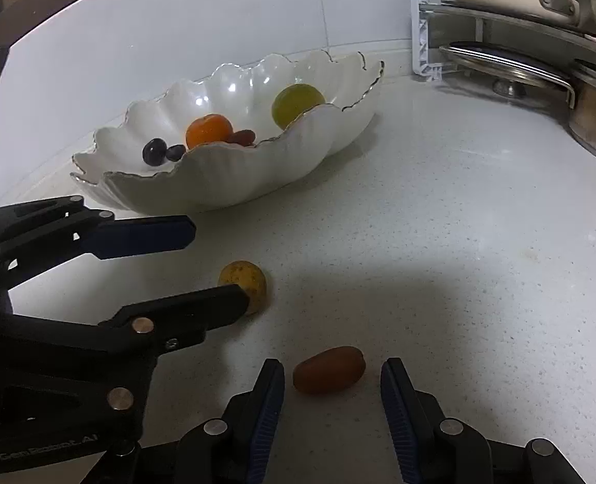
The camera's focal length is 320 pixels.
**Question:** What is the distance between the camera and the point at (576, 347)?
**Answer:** I'd say 103 millimetres.

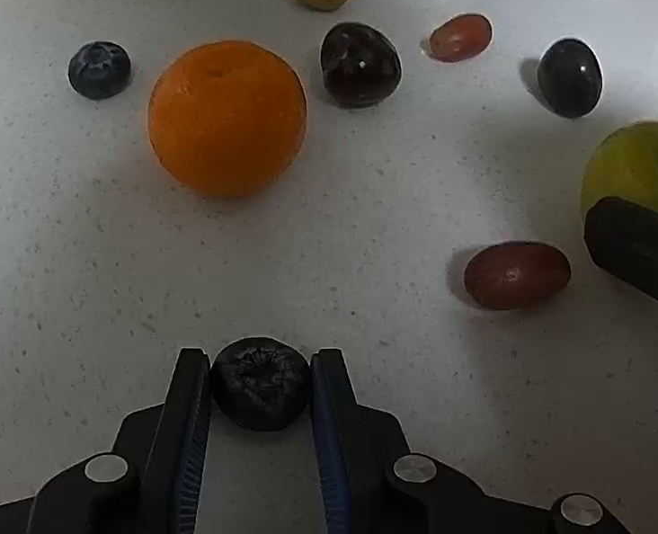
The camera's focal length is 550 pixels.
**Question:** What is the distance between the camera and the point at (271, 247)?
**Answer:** I'd say 161 millimetres.

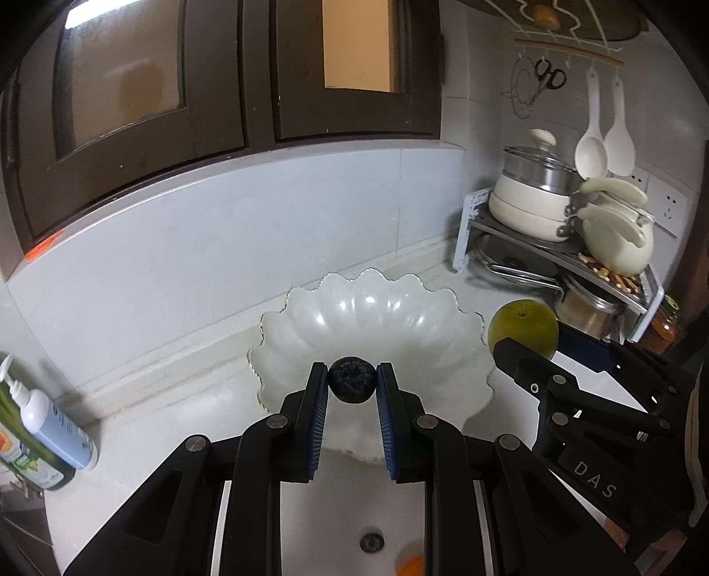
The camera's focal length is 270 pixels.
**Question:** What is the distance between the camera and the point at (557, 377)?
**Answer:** I'd say 93 millimetres.

